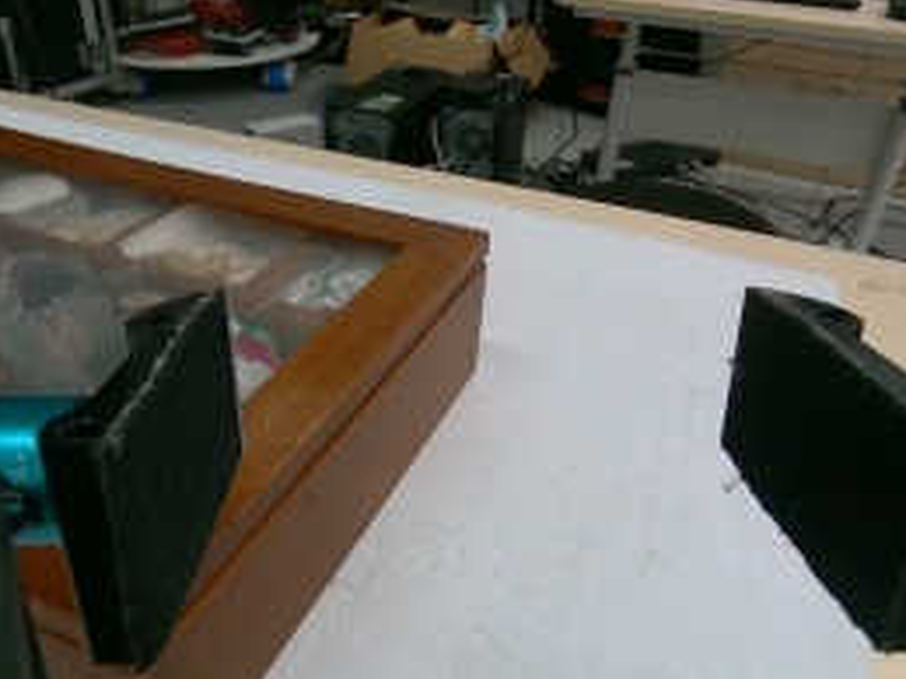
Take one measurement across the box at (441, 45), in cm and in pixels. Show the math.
Actual size ~ 63.9 cm
Endpoints: (352, 44), (544, 48)
Size in the image = sqrt((544 - 352)**2 + (48 - 44)**2) = 192 px
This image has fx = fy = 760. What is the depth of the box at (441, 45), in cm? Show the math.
Depth = focal length * actual size / size in the image = 760 * 63.9 / 192 = 252.9 cm
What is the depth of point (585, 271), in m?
0.394
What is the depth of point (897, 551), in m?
0.078
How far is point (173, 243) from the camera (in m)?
0.290
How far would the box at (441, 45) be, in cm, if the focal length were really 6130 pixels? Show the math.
Depth = focal length * actual size / size in the image = 6130 * 63.9 / 192 = 2040.1 cm
